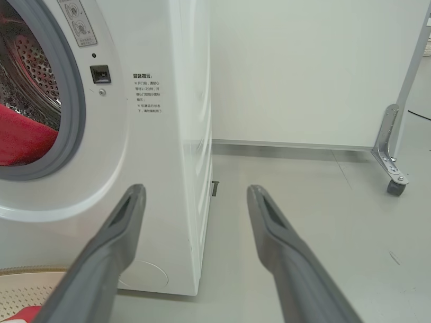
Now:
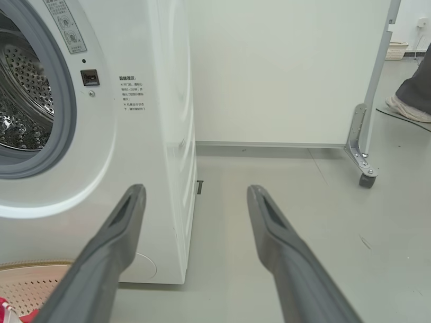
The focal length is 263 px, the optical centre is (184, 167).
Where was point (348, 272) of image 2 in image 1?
[375, 289]
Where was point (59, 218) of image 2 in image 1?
[66, 223]
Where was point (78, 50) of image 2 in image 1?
[88, 43]
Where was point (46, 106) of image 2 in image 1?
[58, 101]
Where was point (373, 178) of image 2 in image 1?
[403, 186]
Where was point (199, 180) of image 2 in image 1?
[215, 181]
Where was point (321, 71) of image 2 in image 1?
[351, 68]
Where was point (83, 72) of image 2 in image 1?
[93, 68]
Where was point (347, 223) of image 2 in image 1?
[373, 234]
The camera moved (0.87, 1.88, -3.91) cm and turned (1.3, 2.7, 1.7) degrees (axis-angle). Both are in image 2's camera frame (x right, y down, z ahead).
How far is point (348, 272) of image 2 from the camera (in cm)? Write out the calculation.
In image 1: (375, 289)
Lens distortion: too large to triangulate
Depth by eye ≈ 58.2 cm
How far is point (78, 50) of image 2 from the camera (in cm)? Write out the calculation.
In image 1: (88, 43)
Lens distortion: small
With the camera's turn undone = (88, 43) rotated by (-1.3, -2.7, -1.7) degrees = (71, 51)
Disparity in x = 71 - 78 = -7 px, too small to triangulate
Depth by eye ≈ 31.7 cm
